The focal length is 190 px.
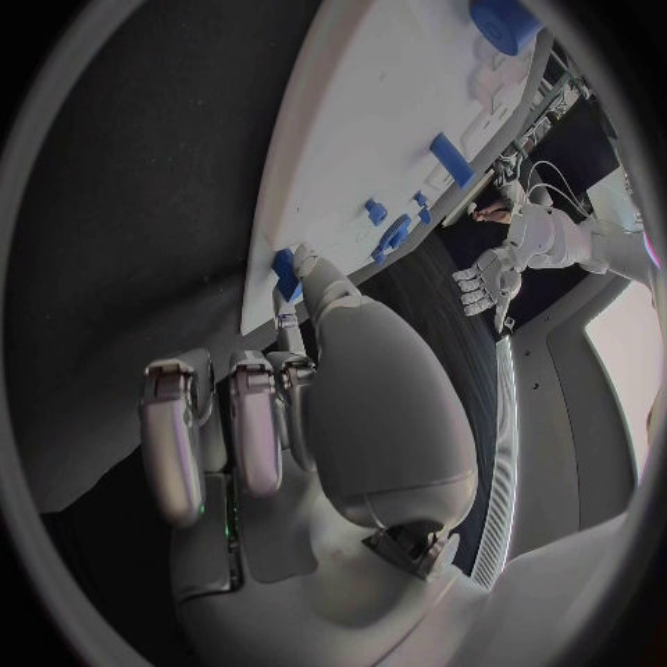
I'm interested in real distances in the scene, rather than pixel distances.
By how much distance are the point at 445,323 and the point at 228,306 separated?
1719 mm

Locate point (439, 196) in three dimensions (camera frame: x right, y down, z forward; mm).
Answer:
(225, -222, 300)

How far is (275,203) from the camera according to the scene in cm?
7.9

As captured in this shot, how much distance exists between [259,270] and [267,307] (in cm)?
5.9

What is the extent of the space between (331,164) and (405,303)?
3.975 ft

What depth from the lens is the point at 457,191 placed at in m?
0.39

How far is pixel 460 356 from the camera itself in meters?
1.42

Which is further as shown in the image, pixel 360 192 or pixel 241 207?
pixel 360 192

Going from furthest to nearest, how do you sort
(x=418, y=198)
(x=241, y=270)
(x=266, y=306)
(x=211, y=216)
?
(x=418, y=198) > (x=266, y=306) > (x=241, y=270) > (x=211, y=216)

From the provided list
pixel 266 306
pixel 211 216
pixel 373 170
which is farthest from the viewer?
pixel 266 306

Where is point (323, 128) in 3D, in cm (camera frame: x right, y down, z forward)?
(-0.2, -6.2, 5.4)

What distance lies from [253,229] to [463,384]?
1.72 meters

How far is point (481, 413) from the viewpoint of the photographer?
1.35 m

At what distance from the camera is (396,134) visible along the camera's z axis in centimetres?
7.7

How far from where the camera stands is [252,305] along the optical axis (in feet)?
0.51

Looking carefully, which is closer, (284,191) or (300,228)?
(284,191)

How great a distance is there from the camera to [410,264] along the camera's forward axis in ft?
4.73

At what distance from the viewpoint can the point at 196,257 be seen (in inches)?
3.27

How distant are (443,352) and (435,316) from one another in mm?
258

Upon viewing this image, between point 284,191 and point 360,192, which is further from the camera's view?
point 360,192

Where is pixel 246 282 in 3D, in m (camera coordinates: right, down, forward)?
(-0.061, -0.030, 0.129)

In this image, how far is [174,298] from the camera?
0.09m

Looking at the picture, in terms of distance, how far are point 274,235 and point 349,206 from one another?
0.06 meters
